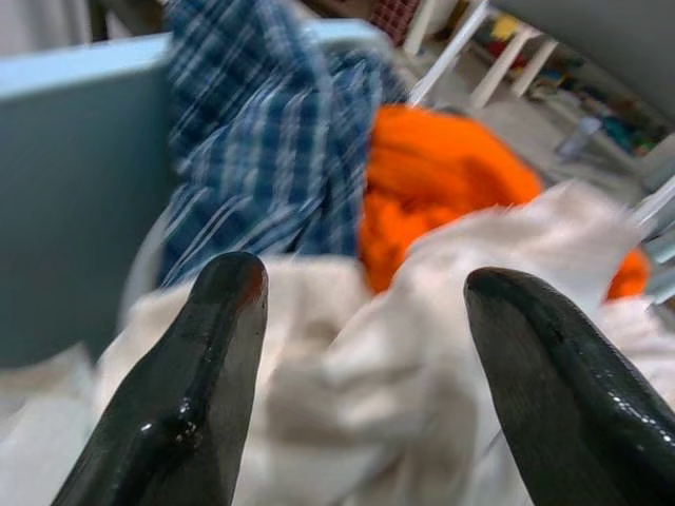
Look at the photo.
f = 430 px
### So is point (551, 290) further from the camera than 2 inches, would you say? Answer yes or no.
yes

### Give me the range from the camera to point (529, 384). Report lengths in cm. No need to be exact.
7 centimetres

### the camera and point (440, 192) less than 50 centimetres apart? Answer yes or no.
yes

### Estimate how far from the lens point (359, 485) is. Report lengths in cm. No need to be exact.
12 centimetres

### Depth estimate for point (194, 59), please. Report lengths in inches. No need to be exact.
9 inches

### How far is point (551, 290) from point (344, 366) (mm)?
57 millimetres

